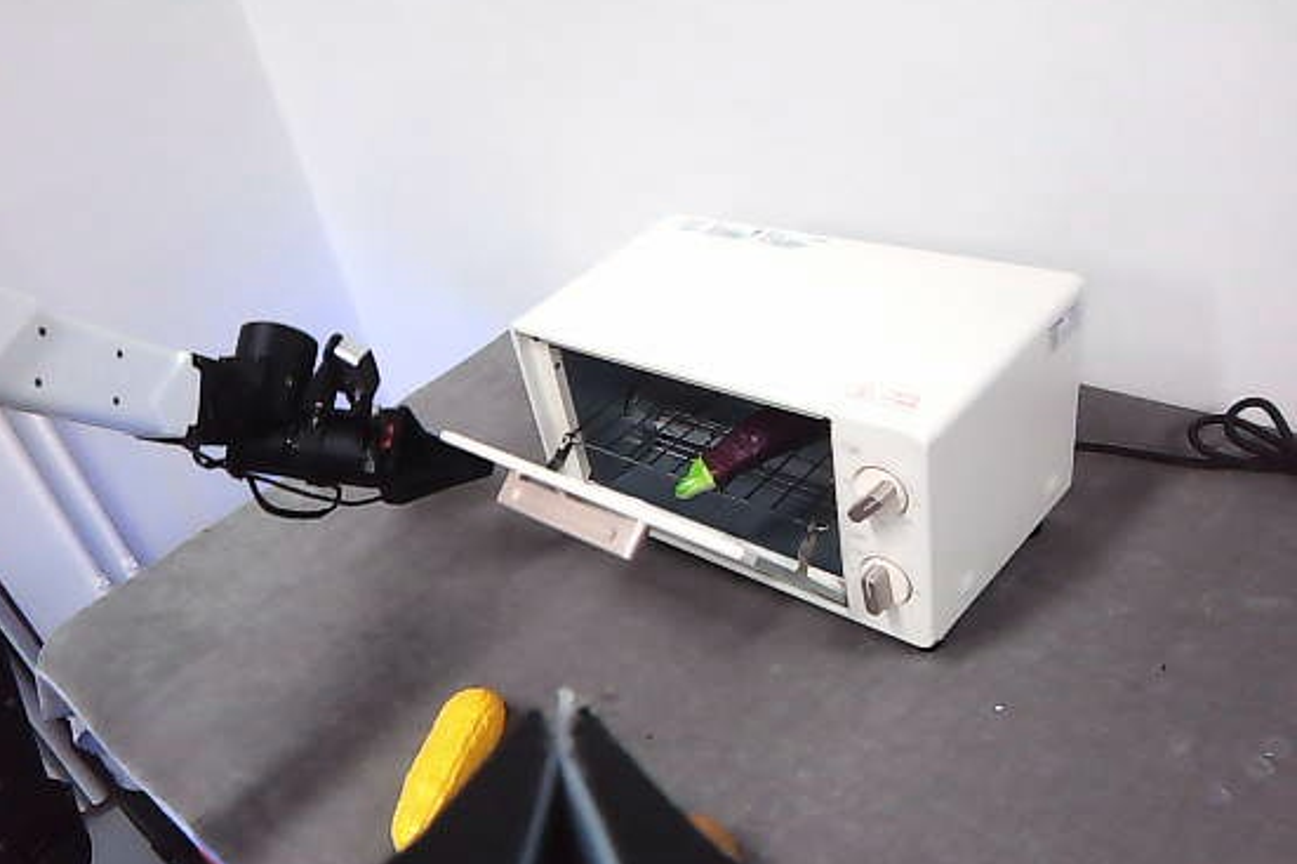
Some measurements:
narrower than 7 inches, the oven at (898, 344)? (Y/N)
N.

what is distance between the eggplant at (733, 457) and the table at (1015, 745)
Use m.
Approximately 0.26 meters.

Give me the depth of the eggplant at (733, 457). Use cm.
Around 74 centimeters.

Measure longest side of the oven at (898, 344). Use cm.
It's 42 centimeters long.

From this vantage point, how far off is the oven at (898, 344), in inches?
The camera is 27 inches from the oven at (898, 344).

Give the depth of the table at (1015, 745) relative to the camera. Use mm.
It's 674 millimeters away.

